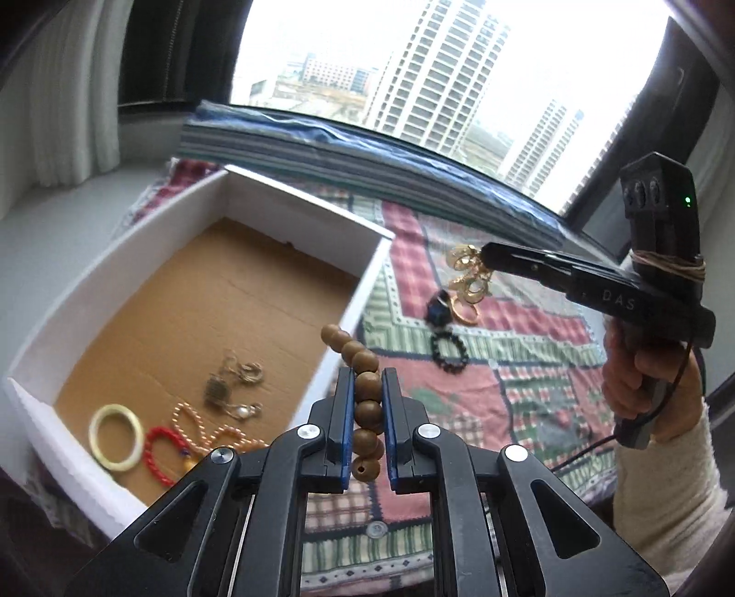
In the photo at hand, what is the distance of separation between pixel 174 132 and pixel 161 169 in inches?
3.87

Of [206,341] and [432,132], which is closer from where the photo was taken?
[206,341]

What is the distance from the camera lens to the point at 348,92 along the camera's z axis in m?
0.605

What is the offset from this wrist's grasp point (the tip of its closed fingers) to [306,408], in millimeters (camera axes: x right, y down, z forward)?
(-47, 50, 86)

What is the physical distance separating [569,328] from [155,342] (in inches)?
34.72

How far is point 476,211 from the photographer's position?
0.714 m

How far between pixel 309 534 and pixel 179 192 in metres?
0.631

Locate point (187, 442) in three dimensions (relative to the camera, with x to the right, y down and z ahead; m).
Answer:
(-0.187, 0.146, 0.230)

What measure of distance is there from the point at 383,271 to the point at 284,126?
42.3 cm

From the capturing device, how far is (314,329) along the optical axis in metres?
0.385

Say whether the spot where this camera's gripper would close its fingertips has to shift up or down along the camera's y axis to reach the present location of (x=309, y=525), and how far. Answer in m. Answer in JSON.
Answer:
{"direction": "down", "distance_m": 0.191}

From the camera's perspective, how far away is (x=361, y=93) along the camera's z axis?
2.007 ft

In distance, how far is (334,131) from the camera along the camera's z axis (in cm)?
58.7

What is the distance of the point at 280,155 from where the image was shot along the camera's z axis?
569 millimetres

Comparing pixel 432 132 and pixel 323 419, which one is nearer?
pixel 323 419

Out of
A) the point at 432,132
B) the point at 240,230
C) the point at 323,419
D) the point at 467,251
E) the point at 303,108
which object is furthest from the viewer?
the point at 432,132

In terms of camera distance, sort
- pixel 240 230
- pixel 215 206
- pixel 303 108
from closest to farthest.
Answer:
pixel 215 206 → pixel 240 230 → pixel 303 108

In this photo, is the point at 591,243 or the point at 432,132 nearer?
the point at 432,132

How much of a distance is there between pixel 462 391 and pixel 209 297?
15.47 inches

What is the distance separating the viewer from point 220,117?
0.513 meters

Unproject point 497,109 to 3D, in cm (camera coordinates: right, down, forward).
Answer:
(39.4, -57.7, 62.8)

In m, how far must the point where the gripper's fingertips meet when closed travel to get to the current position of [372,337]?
0.278

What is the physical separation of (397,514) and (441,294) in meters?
0.362

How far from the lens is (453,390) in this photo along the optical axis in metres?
0.395

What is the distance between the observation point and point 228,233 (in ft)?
1.445

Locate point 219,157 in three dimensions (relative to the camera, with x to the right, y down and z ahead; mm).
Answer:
(-343, -346, 539)

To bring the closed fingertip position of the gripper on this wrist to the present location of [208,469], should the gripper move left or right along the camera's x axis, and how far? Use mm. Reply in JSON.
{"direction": "left", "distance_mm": 38}
